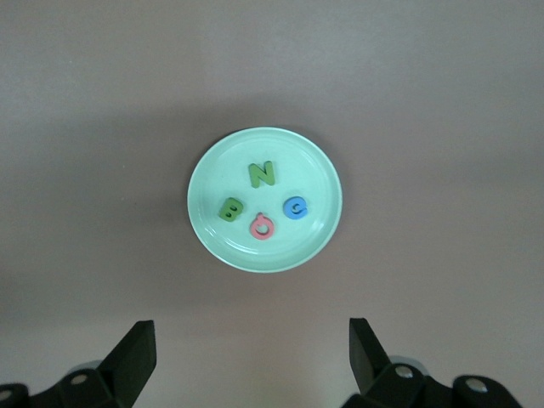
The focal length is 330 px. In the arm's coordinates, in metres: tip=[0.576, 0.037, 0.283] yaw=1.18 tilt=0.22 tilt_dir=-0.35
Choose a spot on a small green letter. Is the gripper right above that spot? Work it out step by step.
Small green letter: pixel (257, 174)
Where the gripper would land: (260, 180)
Error right in the picture ≈ -0.004 m
Error up in the picture ≈ 0.007 m
Picture right, in the arm's axes = (cos(yaw), sin(yaw)) = (cos(1.18), sin(1.18)) = (0.381, 0.925)
Picture up, in the arm's axes = (-sin(yaw), cos(yaw)) = (-0.925, 0.381)
Move = error right · picture right + error up · picture up = -0.004 · (0.381, 0.925) + 0.007 · (-0.925, 0.381) = (-0.008, -0.001) m
Target = tip + move = (0.576, 0.037) + (-0.008, -0.001) = (0.568, 0.036) m
Length of the move = √((-0.008)² + (-0.001)²) = 0.008 m
Lined up (within 0.02 m)? 0.008 < 0.02, so yes
